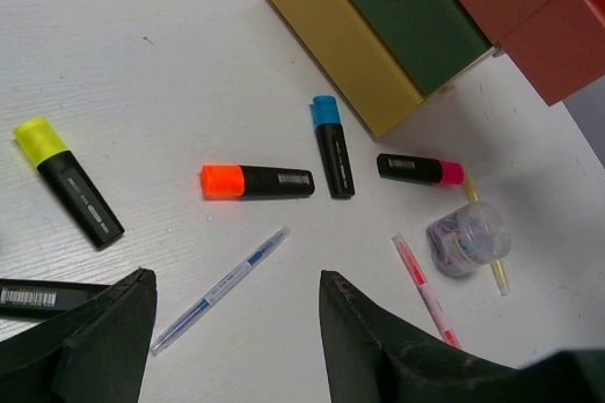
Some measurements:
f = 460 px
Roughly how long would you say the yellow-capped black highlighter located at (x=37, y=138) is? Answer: 4 in
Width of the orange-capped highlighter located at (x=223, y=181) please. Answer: 1 in
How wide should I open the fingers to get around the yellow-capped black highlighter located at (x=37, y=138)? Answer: 1 in
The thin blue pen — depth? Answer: 14 in
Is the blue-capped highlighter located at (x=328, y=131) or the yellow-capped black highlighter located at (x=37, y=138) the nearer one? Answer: the yellow-capped black highlighter
